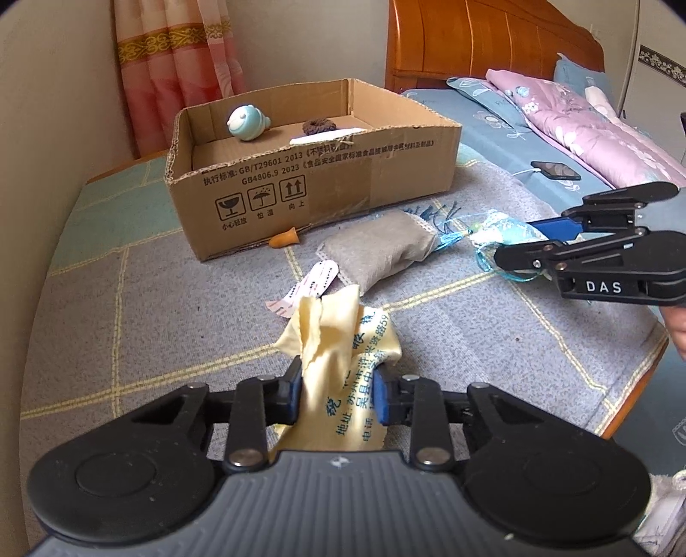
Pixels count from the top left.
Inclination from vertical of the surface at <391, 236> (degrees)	80 deg
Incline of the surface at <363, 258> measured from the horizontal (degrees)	17 deg
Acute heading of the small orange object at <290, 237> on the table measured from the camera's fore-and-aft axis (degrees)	79 deg
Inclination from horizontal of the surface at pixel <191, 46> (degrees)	86 deg
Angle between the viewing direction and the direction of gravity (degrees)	42 deg
